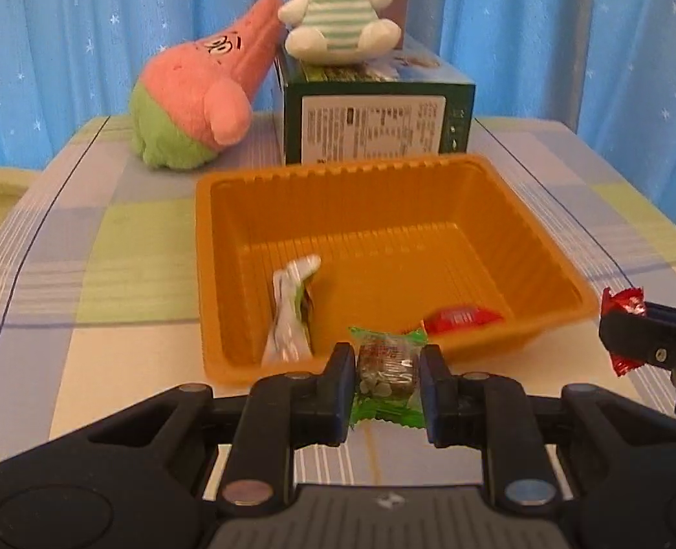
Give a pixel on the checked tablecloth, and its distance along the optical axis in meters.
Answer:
(79, 281), 0.392 meters

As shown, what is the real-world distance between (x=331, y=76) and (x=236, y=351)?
0.952 ft

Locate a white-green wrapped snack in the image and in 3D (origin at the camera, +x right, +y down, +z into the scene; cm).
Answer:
(290, 320), at (-3.4, 3.2, 34.1)

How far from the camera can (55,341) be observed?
0.341 metres

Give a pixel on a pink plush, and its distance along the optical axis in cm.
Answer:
[202, 94], 48.7 cm

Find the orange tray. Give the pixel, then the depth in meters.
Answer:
[222,281], 0.338 meters

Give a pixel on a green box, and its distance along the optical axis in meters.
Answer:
[377,123], 0.478 meters

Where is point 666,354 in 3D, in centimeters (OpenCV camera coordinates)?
(12.4, 3.3, 15.3)

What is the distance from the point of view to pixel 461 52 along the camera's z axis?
77.4 centimetres

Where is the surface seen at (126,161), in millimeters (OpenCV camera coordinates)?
(-269, -136, 557)

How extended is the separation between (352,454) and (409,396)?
0.180m

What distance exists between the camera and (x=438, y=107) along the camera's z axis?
1.569ft

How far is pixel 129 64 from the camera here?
802 millimetres

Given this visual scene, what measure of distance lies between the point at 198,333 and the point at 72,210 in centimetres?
24.3

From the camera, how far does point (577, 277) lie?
334 millimetres

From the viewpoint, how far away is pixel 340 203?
43.4 cm

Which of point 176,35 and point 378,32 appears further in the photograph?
point 176,35

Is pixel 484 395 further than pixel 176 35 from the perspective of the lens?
No

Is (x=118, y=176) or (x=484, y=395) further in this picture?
(x=118, y=176)

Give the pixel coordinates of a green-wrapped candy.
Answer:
[387, 368]

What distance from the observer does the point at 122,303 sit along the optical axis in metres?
0.378

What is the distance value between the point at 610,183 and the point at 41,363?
27.00 inches

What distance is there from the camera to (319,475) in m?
0.281
